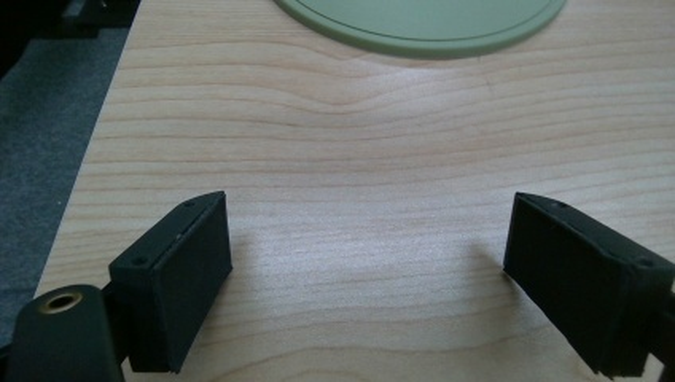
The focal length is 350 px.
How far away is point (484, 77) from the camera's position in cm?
13.8

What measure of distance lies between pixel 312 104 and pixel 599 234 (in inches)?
3.81

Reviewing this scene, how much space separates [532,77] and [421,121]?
0.176ft

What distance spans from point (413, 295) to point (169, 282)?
0.06 meters

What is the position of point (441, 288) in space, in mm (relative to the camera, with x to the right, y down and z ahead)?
(30, 28, 99)

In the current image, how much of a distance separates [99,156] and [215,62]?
0.06 meters

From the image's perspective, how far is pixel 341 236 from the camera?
0.11m

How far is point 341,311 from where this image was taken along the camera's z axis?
9.6 centimetres

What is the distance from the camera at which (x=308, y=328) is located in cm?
9.4

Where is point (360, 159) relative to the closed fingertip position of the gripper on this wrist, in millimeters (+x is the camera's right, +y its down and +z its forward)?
(-2, -18, 6)

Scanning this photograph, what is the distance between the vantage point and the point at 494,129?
0.13 metres

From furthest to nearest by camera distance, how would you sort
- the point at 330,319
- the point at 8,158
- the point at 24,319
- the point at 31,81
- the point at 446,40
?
1. the point at 31,81
2. the point at 8,158
3. the point at 446,40
4. the point at 330,319
5. the point at 24,319

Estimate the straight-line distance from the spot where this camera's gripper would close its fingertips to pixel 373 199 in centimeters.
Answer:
0.5

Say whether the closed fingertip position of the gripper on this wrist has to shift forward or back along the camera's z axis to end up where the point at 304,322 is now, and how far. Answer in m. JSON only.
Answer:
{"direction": "back", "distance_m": 0.019}

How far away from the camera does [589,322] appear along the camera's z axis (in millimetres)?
65

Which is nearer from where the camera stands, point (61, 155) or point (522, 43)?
point (522, 43)

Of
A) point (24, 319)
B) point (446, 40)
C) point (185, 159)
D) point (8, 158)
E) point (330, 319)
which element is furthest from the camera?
point (8, 158)

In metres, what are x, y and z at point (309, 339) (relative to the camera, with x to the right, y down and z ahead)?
(-0.007, 0.040, 0.092)

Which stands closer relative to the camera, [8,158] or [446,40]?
[446,40]

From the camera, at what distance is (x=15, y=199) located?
0.80 m

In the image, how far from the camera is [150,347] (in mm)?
64

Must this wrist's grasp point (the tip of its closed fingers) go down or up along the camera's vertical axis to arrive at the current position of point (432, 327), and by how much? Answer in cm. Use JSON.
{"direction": "down", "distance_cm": 3.0}

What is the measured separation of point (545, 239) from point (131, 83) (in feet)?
0.49

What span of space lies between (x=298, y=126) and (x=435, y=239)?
0.06 meters

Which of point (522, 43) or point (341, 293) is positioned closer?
point (341, 293)

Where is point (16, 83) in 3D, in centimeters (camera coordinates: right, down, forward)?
(-90.7, -30.5, 97.1)

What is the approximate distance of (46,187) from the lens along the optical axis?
817mm
